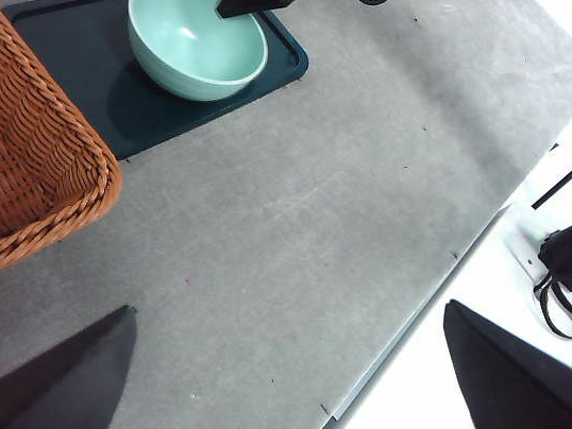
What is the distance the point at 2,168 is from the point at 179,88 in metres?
0.147

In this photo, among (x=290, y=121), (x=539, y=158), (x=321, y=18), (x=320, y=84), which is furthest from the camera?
(x=539, y=158)

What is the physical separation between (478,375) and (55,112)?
0.306 metres

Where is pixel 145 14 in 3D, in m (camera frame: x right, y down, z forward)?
(-0.125, -0.179, 0.428)

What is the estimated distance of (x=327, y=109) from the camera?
1.703 feet

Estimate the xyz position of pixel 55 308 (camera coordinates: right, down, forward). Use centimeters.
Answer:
(-15.2, 6.2, 32.4)

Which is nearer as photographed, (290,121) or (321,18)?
(290,121)

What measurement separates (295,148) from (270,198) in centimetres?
6.8

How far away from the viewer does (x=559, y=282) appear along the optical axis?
53.3 centimetres

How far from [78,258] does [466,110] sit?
50.4 centimetres

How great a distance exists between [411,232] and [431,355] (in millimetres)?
121

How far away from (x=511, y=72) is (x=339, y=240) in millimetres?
467

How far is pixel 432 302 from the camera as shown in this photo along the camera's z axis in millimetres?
463

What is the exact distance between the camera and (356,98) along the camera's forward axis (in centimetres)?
54.7

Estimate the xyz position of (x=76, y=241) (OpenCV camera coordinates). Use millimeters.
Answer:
(-150, 19, 348)

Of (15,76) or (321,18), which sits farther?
(321,18)

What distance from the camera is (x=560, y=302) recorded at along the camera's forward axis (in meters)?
0.526

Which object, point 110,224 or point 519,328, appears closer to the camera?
point 110,224

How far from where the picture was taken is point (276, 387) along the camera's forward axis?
1.188 feet

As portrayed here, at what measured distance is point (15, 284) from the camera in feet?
1.052

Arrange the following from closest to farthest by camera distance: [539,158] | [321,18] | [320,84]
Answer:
[320,84]
[321,18]
[539,158]

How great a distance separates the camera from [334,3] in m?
0.612

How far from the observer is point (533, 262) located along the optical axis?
0.543 metres
